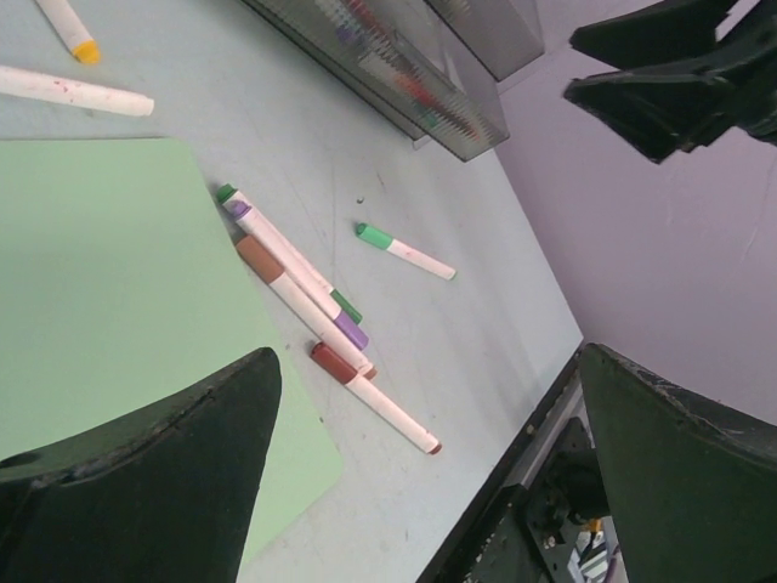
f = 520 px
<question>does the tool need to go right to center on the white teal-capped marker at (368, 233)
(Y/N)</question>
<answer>N</answer>
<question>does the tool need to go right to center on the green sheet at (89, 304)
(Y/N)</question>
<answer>N</answer>
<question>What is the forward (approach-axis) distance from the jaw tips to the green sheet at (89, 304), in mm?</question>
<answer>61 millimetres</answer>
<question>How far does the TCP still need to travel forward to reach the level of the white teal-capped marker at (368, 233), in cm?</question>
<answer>21.6 centimetres</answer>
